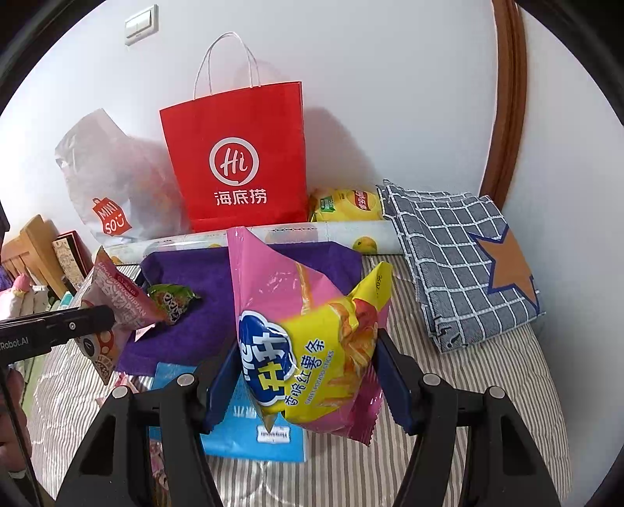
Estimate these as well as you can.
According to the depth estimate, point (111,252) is 38.2cm from the camera.
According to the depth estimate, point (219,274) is 37.3cm from the camera.
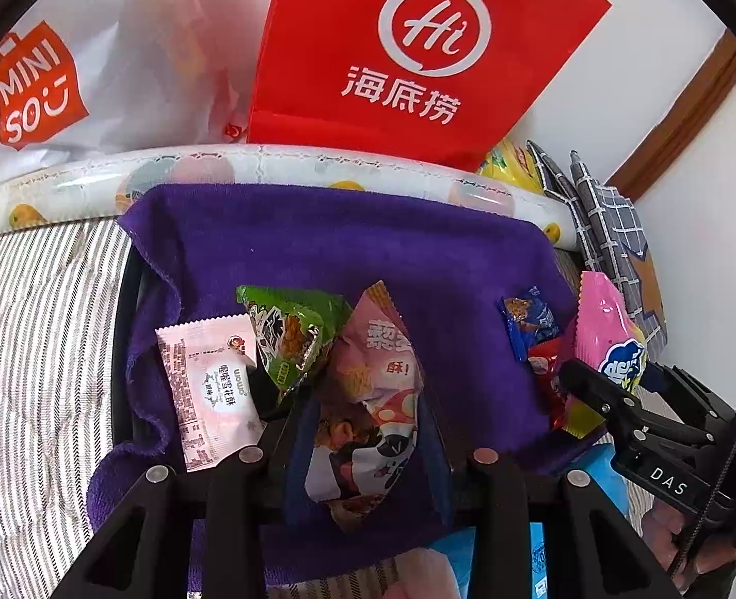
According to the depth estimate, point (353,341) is 12.8cm from the camera.
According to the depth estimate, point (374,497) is 11.7cm from the camera.
